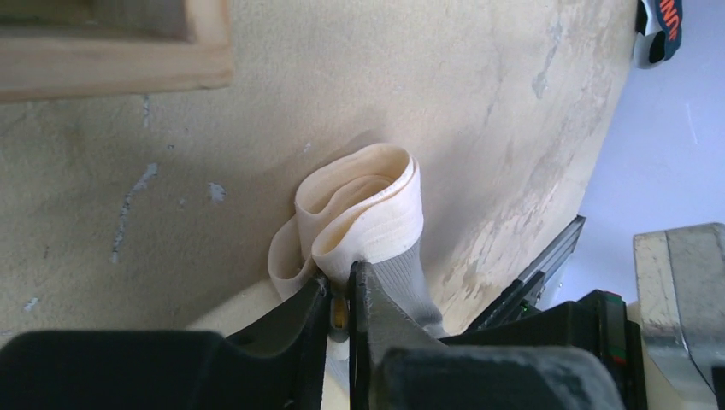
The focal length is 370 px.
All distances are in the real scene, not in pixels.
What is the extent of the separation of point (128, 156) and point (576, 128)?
457 millimetres

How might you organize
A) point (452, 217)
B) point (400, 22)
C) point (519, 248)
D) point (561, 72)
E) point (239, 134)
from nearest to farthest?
point (239, 134) < point (400, 22) < point (452, 217) < point (561, 72) < point (519, 248)

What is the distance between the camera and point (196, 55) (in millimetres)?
53

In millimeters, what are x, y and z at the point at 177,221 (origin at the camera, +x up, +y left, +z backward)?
(-4, 58, -112)

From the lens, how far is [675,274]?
0.104 m

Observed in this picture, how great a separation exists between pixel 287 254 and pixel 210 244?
32 mm

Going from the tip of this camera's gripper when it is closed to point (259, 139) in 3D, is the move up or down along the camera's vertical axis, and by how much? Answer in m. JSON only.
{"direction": "up", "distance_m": 0.048}

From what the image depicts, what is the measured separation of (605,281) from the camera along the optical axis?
0.666 metres

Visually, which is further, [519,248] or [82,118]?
[519,248]

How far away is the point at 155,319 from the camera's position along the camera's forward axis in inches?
4.66

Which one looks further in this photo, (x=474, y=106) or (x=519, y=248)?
(x=519, y=248)

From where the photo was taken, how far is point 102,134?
90 millimetres

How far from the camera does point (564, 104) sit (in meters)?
0.357

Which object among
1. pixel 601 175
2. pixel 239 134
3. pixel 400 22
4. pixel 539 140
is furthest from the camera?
pixel 601 175

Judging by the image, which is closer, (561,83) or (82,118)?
(82,118)

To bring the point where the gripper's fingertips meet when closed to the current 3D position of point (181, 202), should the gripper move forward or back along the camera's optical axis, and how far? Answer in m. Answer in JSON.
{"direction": "back", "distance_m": 0.037}

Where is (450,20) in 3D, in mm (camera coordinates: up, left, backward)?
(91, -40, -177)

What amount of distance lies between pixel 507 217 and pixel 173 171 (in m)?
0.313

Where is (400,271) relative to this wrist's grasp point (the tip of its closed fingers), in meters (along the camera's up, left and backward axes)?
(-0.003, -0.022, -0.016)

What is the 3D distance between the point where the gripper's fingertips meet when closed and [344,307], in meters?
0.017

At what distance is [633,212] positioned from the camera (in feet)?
1.982

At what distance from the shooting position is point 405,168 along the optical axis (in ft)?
0.497

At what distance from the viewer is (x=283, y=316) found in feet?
0.296

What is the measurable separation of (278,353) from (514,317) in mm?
462

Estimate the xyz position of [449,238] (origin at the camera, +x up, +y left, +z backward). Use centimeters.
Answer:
(-2.2, -5.9, -26.9)

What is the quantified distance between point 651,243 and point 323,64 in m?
0.123

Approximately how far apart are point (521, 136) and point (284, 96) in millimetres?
238
